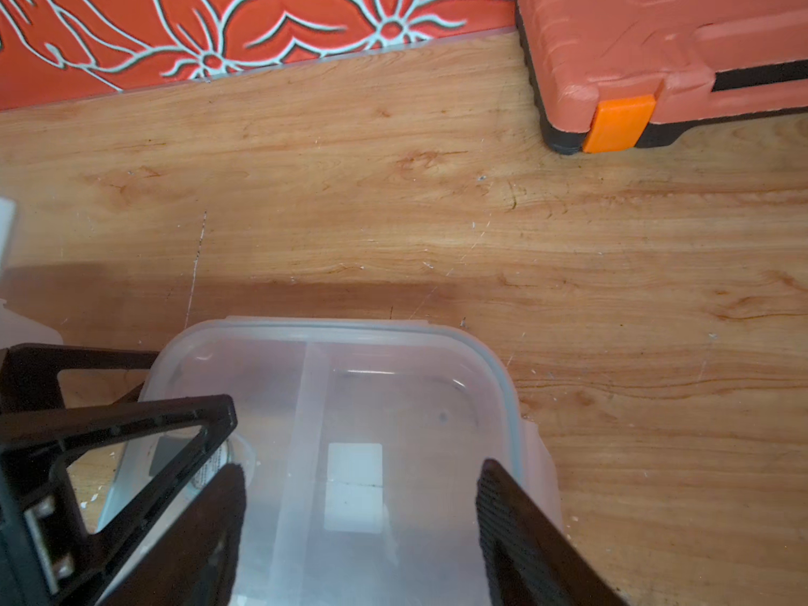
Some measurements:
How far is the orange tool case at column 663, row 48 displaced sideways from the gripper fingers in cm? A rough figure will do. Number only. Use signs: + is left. -20
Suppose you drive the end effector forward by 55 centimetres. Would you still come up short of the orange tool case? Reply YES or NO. NO
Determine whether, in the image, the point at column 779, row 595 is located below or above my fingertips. below
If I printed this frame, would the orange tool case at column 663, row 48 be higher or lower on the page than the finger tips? higher
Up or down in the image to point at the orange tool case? up
